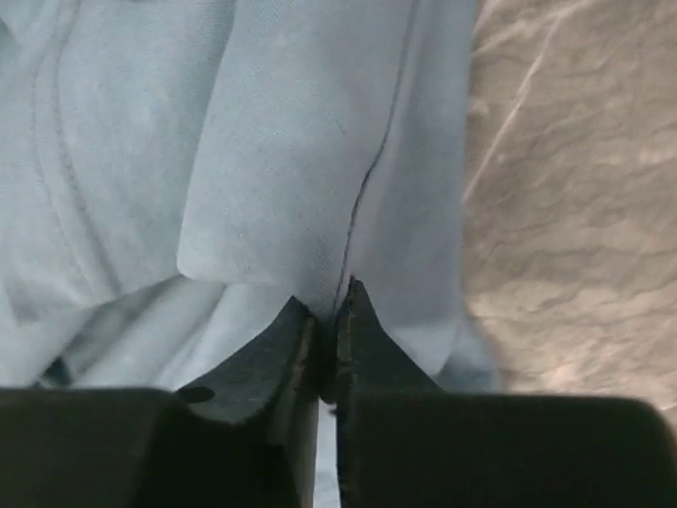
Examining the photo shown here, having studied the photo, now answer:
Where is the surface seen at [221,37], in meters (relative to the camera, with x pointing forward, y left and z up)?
(0.129, 0.027, 0.051)

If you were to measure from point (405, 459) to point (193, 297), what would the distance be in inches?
5.54

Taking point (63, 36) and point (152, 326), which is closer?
point (63, 36)

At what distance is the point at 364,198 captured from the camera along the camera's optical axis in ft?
0.460

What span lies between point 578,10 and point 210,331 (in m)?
0.136

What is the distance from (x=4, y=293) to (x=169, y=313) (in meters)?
0.044

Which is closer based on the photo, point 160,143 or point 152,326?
point 160,143

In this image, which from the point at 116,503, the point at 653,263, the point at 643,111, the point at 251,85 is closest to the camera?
the point at 116,503

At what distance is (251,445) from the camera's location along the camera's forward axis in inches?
1.83

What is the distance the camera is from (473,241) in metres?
0.174

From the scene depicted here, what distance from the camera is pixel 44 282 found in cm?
15.3

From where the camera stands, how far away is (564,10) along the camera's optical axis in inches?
5.64

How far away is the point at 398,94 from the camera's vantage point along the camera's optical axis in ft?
0.443

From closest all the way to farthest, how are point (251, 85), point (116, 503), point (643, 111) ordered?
point (116, 503), point (251, 85), point (643, 111)

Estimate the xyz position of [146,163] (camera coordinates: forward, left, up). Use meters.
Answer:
(0.138, 0.047, 0.022)

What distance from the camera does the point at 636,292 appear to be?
0.609ft

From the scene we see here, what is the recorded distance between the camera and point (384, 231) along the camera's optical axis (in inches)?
6.07

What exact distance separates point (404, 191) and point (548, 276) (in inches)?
2.50

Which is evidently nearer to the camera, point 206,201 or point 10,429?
point 10,429

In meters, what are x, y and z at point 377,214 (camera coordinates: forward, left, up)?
(0.149, -0.010, 0.011)

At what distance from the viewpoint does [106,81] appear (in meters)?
0.132

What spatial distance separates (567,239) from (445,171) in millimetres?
50

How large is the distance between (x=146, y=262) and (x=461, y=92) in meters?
0.096
